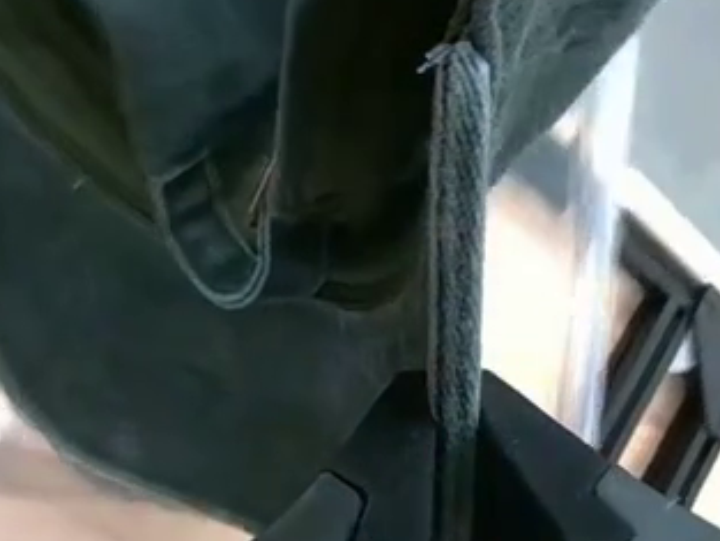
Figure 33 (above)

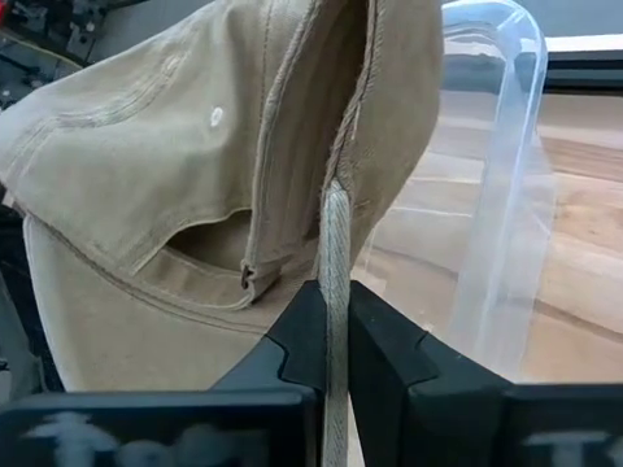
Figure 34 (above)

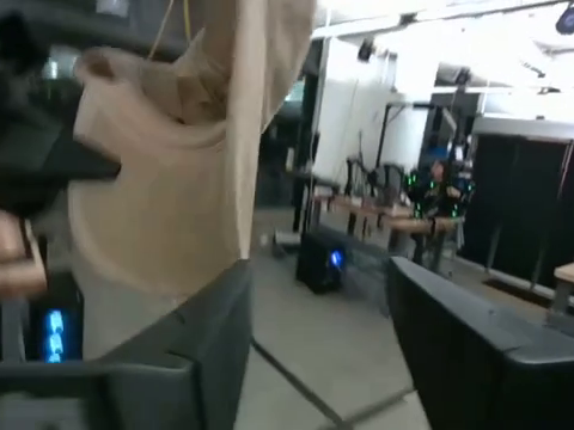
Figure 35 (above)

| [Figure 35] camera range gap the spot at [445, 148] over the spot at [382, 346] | 152.8 centimetres |
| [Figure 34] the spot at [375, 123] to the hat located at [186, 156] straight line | 10.3 centimetres |
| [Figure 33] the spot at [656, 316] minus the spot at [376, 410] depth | 27.7 centimetres |
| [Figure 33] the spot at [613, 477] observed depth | 7.1 centimetres |
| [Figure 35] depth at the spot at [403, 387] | 227.8 centimetres |
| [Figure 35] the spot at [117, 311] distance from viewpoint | 304.8 centimetres |
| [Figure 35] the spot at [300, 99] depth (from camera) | 470.2 centimetres |
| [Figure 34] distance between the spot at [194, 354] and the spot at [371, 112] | 12.4 centimetres |
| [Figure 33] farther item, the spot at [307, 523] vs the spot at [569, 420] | The spot at [569, 420] |
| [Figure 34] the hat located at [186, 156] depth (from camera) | 17.7 centimetres |
